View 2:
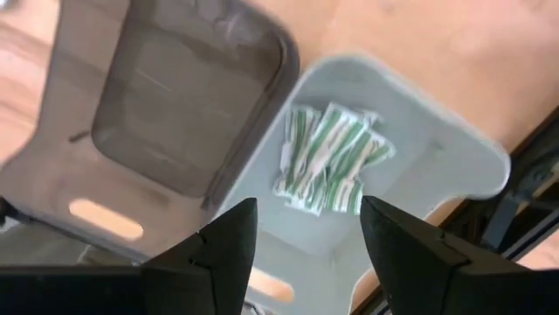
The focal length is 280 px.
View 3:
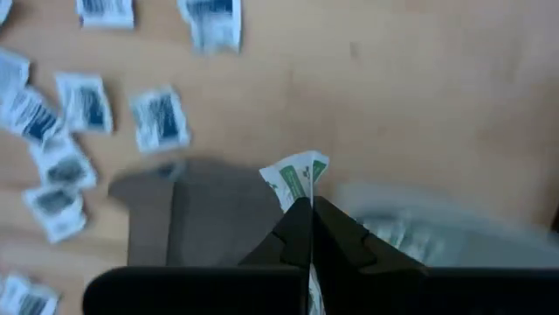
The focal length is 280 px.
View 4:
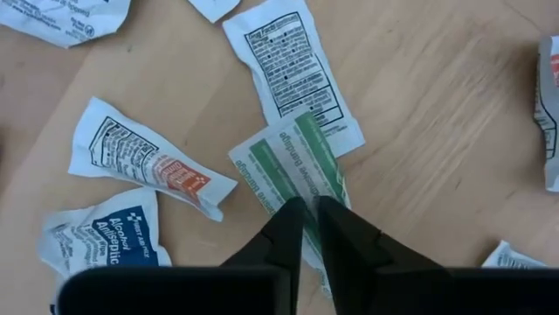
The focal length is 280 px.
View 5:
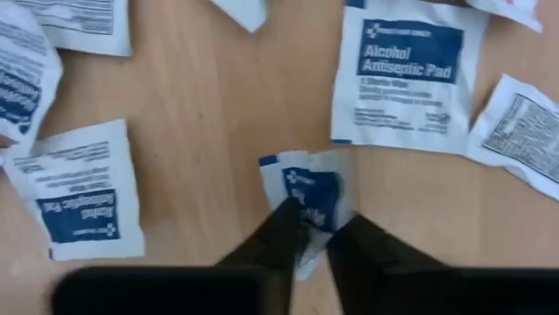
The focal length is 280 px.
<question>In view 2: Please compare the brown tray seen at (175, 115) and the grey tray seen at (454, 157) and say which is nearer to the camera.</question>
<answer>The grey tray is nearer.</answer>
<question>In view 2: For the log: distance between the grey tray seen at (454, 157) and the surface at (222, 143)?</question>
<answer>188 mm</answer>
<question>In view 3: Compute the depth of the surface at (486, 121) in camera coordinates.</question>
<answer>Estimated at 223 mm.</answer>
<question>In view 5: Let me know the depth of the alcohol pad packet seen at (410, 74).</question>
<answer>It's 88 mm away.</answer>
